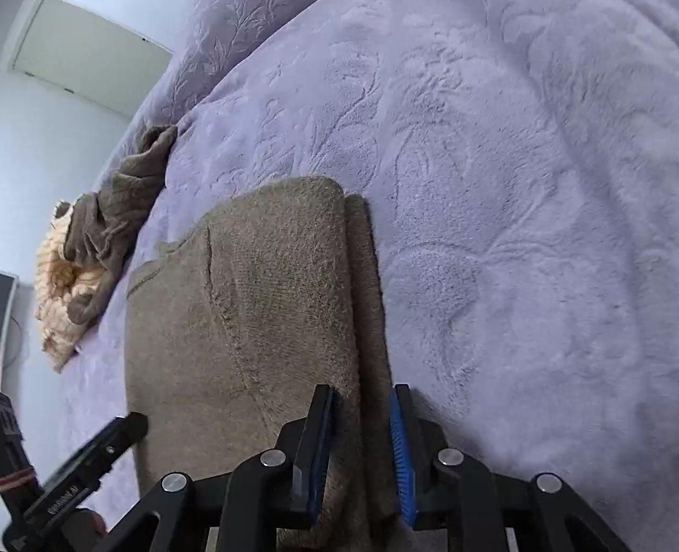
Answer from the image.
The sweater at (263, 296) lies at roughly 5.6 in from the camera.
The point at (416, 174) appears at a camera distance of 5.6 in.
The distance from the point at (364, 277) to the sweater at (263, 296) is 1.8 in.
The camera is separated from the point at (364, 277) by 5.4 in.
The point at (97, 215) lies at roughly 16.9 in from the camera.
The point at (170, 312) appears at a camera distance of 7.7 in.
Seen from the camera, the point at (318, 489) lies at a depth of 2.7 in.
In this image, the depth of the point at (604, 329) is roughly 3.2 in.
